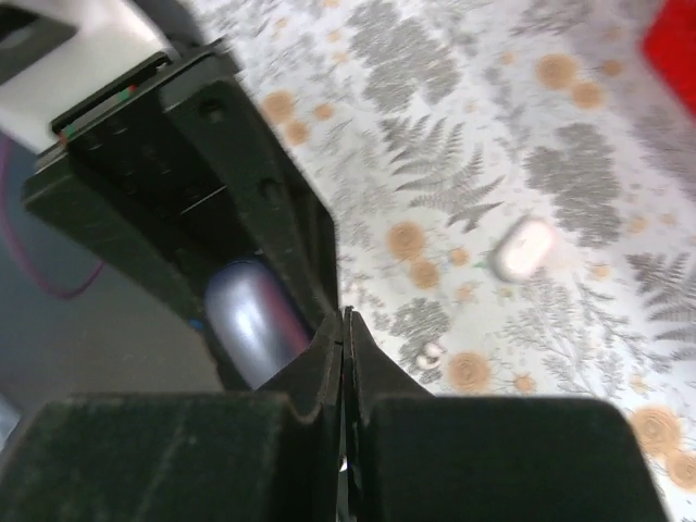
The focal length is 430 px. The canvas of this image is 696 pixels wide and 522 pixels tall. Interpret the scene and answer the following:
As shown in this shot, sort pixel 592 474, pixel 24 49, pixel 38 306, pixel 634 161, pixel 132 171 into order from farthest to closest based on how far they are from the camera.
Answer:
1. pixel 38 306
2. pixel 634 161
3. pixel 132 171
4. pixel 24 49
5. pixel 592 474

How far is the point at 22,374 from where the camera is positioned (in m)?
0.508

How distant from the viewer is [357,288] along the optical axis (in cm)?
45.2

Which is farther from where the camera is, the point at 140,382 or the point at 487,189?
the point at 140,382

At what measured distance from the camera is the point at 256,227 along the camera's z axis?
156mm

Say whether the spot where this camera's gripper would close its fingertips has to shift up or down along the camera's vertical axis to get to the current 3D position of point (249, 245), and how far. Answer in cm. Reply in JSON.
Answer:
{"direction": "up", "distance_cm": 2.9}

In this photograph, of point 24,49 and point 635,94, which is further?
point 635,94

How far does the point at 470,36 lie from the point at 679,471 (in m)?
0.476

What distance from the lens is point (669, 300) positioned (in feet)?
1.316

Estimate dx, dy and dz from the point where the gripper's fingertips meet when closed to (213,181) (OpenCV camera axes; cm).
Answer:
(-5.3, -5.3, 2.3)

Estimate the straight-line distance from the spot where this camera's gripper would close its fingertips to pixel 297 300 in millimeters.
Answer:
24

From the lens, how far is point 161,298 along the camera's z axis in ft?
0.532

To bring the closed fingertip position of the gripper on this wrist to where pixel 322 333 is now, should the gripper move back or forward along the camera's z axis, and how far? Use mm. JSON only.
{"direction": "back", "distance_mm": 30}

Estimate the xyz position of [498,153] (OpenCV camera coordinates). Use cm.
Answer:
(15.7, -11.7, 44.5)

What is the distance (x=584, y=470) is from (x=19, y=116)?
0.581ft

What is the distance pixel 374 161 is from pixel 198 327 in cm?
34.1

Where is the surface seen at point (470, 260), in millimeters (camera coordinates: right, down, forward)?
(125, -5, 437)

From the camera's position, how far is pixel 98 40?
13.1 centimetres

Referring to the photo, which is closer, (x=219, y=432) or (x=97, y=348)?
(x=219, y=432)

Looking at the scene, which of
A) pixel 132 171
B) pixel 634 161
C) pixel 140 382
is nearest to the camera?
pixel 132 171

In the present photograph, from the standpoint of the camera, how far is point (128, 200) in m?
0.158

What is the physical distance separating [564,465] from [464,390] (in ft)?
1.373

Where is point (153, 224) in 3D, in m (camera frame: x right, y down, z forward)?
(-0.075, -0.016, 0.165)

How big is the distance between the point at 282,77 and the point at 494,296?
343mm

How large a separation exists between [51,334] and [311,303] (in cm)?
48.9

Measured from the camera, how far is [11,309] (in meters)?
0.521

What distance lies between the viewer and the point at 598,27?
1.457ft
